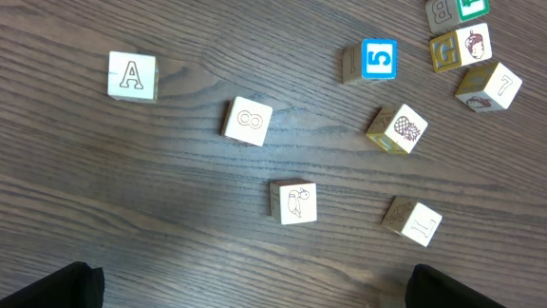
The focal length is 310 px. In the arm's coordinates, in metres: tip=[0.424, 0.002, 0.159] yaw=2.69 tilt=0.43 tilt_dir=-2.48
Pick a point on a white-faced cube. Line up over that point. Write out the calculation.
White-faced cube: pixel (132, 67)
Spot straight below the gripper: (204, 198)
Gap right in the image ≈ -0.051 m
Gap up in the image ≈ 0.095 m
Image right, in the arm's axes = (cos(yaw), sin(yaw)) = (cos(2.69), sin(2.69)) = (-0.900, 0.436)
Image up, in the arm's axes = (-sin(yaw), cos(yaw)) = (-0.436, -0.900)
Move = gap right × image right + gap up × image up = -0.051 × (-0.900, 0.436) + 0.095 × (-0.436, -0.900) = (0.004, -0.108) m
New position = tip + move = (0.424, 0.002) + (0.004, -0.108) = (0.428, -0.106) m
Length of the move = √(0.004² + (-0.108)²) = 0.108 m
Lined up to begin with (within 0.02 m)? 0.108 ≥ 0.02, so no
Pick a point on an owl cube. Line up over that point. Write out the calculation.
Owl cube: pixel (398, 127)
Spot straight below the gripper: (204, 198)
Gap right in the image ≈ 0.155 m
Gap up in the image ≈ 0.059 m
Image right, in the arm's axes = (cos(yaw), sin(yaw)) = (cos(2.69), sin(2.69)) = (-0.900, 0.436)
Image up, in the arm's axes = (-sin(yaw), cos(yaw)) = (-0.436, -0.900)
Move = gap right × image right + gap up × image up = 0.155 × (-0.900, 0.436) + 0.059 × (-0.436, -0.900) = (-0.165, 0.014) m
New position = tip + move = (0.424, 0.002) + (-0.165, 0.014) = (0.259, 0.016) m
Length of the move = √((-0.165)² + 0.014²) = 0.166 m
Lined up to begin with (within 0.02 m)? 0.166 ≥ 0.02, so no
